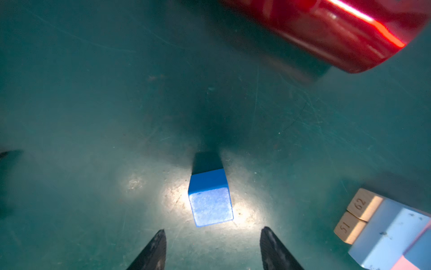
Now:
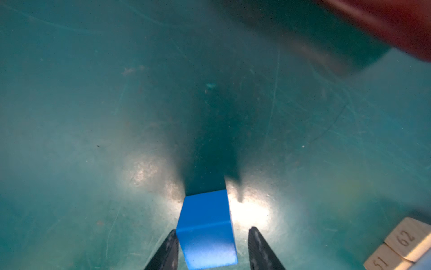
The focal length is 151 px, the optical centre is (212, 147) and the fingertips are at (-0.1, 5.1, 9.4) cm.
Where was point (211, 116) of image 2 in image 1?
[211, 111]
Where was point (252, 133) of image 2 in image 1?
[242, 123]
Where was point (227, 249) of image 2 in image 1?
[225, 207]
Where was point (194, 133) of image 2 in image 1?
[199, 124]
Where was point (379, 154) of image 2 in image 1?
[334, 139]
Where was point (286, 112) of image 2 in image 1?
[265, 108]
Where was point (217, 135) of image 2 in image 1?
[216, 125]
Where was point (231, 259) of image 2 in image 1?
[229, 216]
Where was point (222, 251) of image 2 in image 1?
[221, 209]
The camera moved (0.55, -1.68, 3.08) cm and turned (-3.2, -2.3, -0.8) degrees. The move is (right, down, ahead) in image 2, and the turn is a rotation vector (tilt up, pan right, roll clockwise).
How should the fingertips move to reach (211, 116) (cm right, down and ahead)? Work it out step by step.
Match in image 1: (211, 111)
Lens distortion: small, but non-square pixels can throw off triangulation
Depth by eye: about 9.0 cm
Right of the camera = (x - centre x) * depth / focal length = (211 - 212) * 9.0 / 151 = -0.1 cm
Down from the camera = (y - centre y) * depth / focal length = (116 - 147) * 9.0 / 151 = -1.8 cm
Offset = (right, down, depth) - fingertips = (-0.1, -1.8, 9.0) - (-0.1, 5.1, 9.4) = (0.0, -6.9, -0.4) cm
Between the fingers? no
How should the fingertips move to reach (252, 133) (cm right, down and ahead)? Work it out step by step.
Match in image 1: (242, 123)
Lens distortion: small, but non-square pixels can throw off triangulation
Depth by eye: about 9.3 cm
Right of the camera = (x - centre x) * depth / focal length = (252 - 212) * 9.3 / 151 = 2.5 cm
Down from the camera = (y - centre y) * depth / focal length = (133 - 147) * 9.3 / 151 = -0.9 cm
Offset = (right, down, depth) - fingertips = (2.5, -0.9, 9.3) - (-0.1, 5.1, 9.4) = (2.6, -6.0, -0.1) cm
Between the fingers? no
